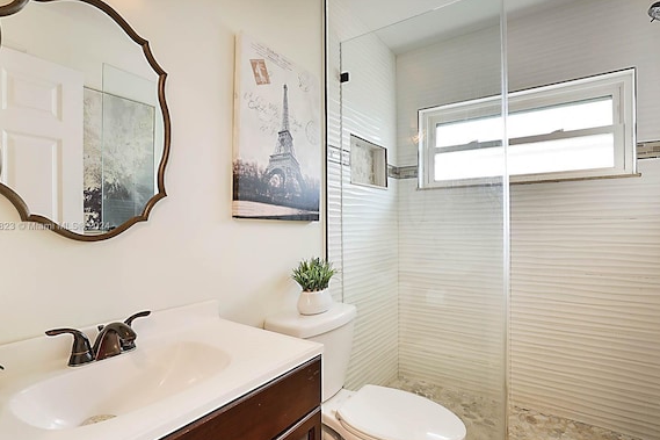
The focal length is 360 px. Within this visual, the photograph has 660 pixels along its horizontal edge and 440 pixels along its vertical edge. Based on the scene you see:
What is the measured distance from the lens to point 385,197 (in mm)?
2352

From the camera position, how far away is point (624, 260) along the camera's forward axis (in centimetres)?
205

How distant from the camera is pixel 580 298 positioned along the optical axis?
2.16 meters

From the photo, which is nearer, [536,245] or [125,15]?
[125,15]

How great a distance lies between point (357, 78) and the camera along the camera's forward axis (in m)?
2.26

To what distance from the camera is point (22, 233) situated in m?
0.88

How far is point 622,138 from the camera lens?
81.9 inches

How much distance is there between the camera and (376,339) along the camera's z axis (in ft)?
7.47

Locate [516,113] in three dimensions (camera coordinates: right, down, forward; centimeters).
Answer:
(124, -71, 241)

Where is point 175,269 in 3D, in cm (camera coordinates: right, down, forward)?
(-52, 17, 121)

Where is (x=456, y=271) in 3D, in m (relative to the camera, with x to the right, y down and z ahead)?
(0.75, 0.30, 2.14)

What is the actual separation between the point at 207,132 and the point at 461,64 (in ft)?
5.12

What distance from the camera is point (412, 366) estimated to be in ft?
7.52

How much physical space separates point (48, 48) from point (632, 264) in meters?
2.74

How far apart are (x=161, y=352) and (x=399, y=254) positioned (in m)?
1.63

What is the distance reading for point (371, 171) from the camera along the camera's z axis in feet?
7.65

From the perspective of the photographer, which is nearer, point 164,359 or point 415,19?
point 164,359

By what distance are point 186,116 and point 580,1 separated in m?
2.37

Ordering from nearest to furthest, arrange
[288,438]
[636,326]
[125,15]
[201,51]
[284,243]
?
[288,438] → [125,15] → [201,51] → [284,243] → [636,326]

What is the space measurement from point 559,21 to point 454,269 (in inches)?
65.3

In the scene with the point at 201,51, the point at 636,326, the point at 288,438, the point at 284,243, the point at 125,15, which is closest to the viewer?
the point at 288,438

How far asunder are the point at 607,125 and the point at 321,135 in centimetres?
170

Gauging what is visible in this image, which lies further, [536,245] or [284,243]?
[536,245]
